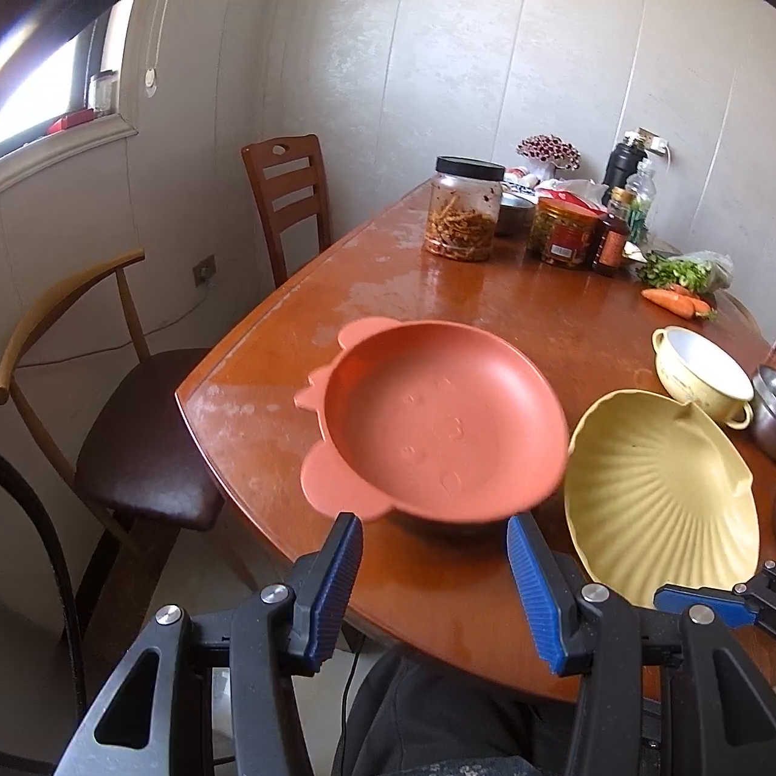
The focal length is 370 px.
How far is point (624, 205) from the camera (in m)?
0.462
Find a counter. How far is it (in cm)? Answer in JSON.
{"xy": [503, 304], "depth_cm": 39.3}
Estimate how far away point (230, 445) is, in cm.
21.2
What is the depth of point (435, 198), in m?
0.429
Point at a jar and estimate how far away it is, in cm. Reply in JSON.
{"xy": [564, 234], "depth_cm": 48.8}
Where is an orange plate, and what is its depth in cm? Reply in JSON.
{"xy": [442, 426], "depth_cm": 22.2}
